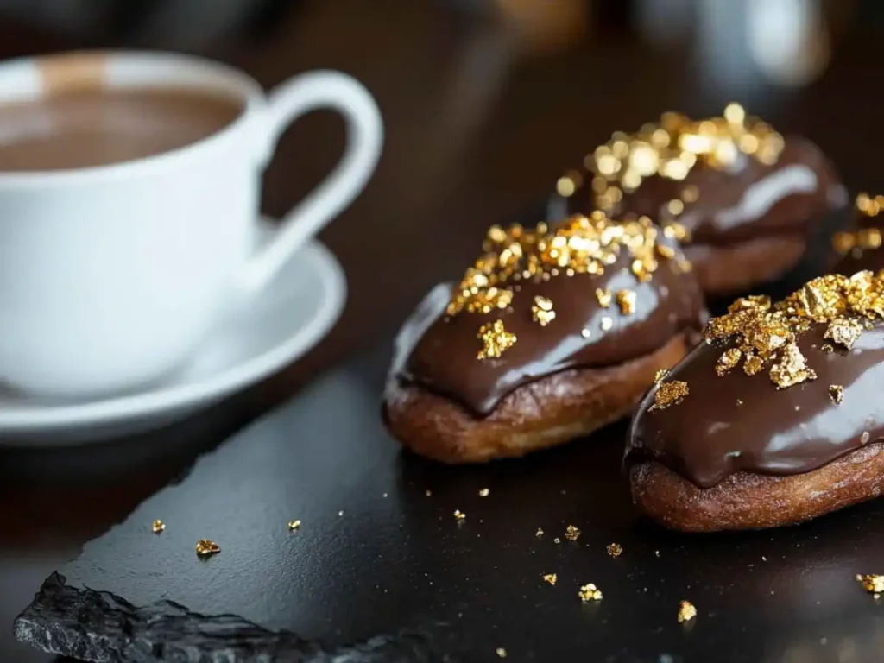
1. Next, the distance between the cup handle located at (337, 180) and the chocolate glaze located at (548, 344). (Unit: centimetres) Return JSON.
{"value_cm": 11.1}
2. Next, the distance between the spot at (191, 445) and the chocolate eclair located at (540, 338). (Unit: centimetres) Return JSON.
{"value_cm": 10.1}
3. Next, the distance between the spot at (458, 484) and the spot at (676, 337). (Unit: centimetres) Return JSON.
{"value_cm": 6.6}
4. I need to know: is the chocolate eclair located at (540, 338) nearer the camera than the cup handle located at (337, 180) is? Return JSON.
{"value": true}
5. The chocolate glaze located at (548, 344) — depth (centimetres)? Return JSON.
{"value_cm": 44.4}
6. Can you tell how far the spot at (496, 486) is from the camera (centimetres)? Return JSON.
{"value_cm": 43.8}
